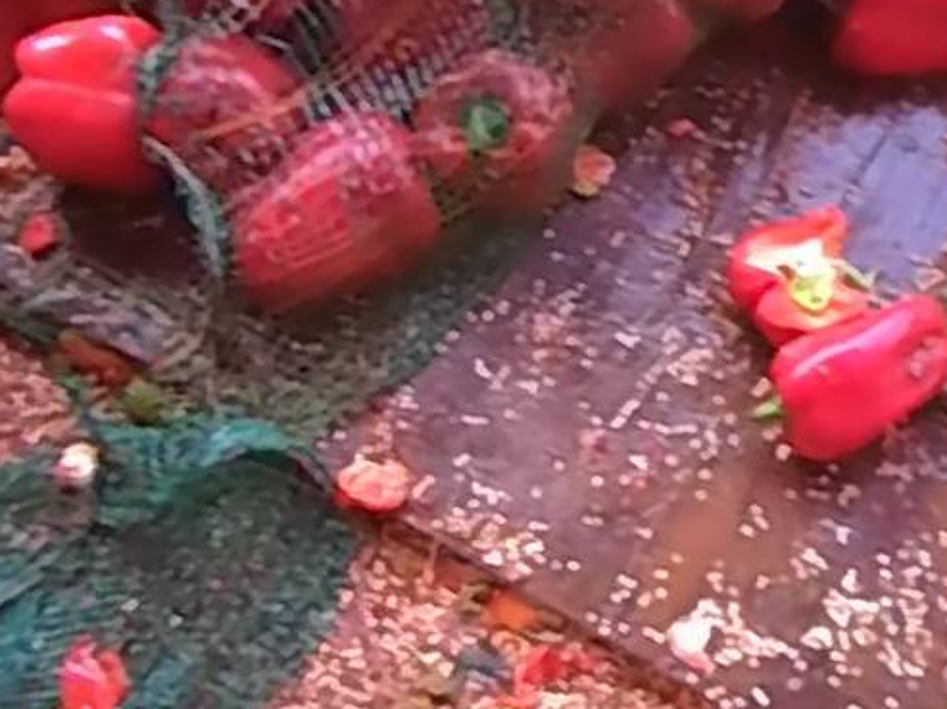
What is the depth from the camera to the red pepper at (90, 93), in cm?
81.4
